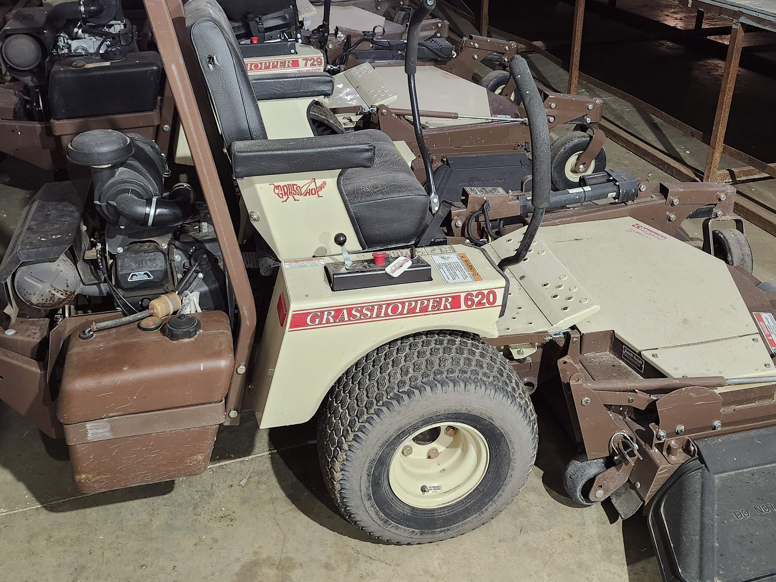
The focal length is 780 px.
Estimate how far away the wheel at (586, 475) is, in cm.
199.3
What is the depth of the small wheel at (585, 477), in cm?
199.3
